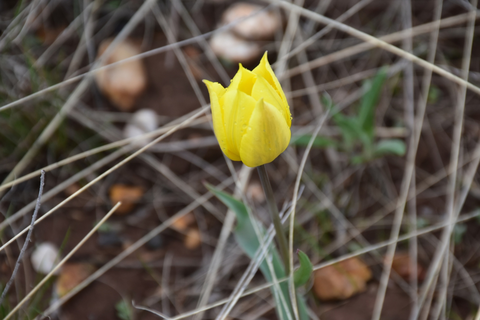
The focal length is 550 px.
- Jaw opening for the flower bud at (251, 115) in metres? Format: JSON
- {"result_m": 0.032}
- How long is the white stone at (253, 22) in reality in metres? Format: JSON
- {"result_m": 0.036}
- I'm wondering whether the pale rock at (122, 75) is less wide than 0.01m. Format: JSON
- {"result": false}
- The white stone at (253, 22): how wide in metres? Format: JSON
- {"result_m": 0.021}
